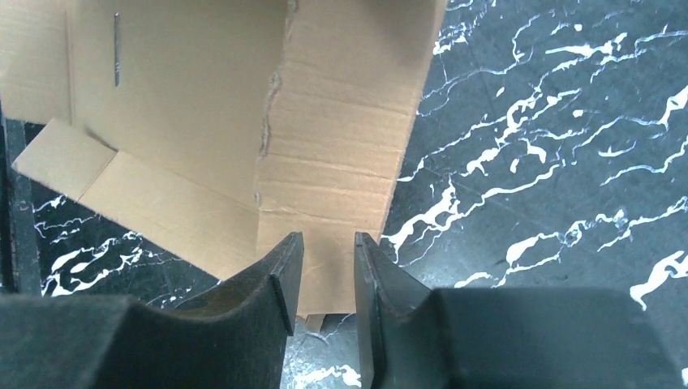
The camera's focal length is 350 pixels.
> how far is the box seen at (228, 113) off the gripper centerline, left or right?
7.3 cm to the left.
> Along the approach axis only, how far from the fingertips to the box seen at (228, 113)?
12.6 cm.
